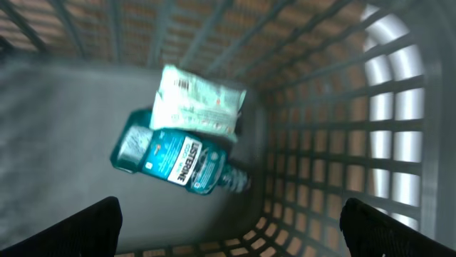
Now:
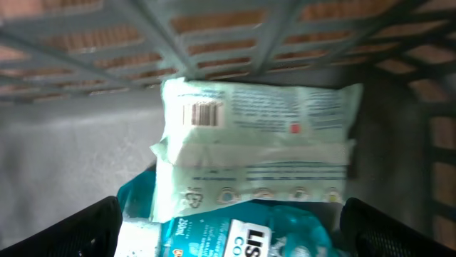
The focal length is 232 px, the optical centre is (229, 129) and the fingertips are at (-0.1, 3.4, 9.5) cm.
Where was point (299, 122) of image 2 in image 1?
[220, 99]
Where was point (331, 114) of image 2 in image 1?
[232, 100]
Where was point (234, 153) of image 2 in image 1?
[193, 104]
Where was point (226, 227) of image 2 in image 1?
[182, 139]
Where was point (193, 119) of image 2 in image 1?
[179, 84]
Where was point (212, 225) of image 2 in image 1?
[176, 137]
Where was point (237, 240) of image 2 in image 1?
[187, 145]
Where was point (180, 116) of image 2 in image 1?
[172, 82]
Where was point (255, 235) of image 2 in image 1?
[195, 145]
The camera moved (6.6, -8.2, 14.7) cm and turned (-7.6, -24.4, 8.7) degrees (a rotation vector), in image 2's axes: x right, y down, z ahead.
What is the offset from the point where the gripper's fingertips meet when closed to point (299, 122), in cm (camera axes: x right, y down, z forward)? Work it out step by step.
Same point in image 1: (220, 99)
Lens distortion: small
With the camera's turn undone = (220, 99) rotated by (7.6, 24.4, -8.7) degrees = (317, 57)
Shift in y = 57 - 122 = -65 px
Pixels from centre = 57 - 129 = -72 px
Depth = (focal length * move down - pixels from centre * move ahead) / shift = (232 * (-8.2) - (-72) * 14.7) / (-65) = (-1902.4 - (-1058.4)) / (-65) = -844 / (-65) = 13.0 cm
Right of the camera = (x - centre x) * depth / focal length = (299 - 229) * 13.0 / 232 = 3.9 cm
Down from the camera = (y - centre y) * depth / focal length = (122 - 129) * 13.0 / 232 = -0.4 cm
Offset = (right, down, depth) - fingertips = (3.9, -0.4, 13.0) - (-0.1, 3.4, 9.5) = (4.0, -3.8, 3.5) cm
Between the fingers? no
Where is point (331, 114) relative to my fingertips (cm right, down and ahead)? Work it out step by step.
Same point in image 1: (232, 100)
Lens distortion: small
With the camera's turn undone = (232, 100) rotated by (7.6, 24.4, -8.7) degrees = (331, 55)
Shift in y = 55 - 114 = -59 px
Pixels from centre = 55 - 129 = -74 px
Depth = (focal length * move down - pixels from centre * move ahead) / shift = (232 * (-8.2) - (-74) * 14.7) / (-59) = (-1902.4 - (-1087.8)) / (-59) = -814.6 / (-59) = 13.8 cm
Right of the camera = (x - centre x) * depth / focal length = (331 - 229) * 13.8 / 232 = 6.1 cm
Down from the camera = (y - centre y) * depth / focal length = (114 - 129) * 13.8 / 232 = -0.9 cm
Offset = (right, down, depth) - fingertips = (6.1, -0.9, 13.8) - (-0.1, 3.4, 9.5) = (6.2, -4.3, 4.3) cm
Between the fingers? no
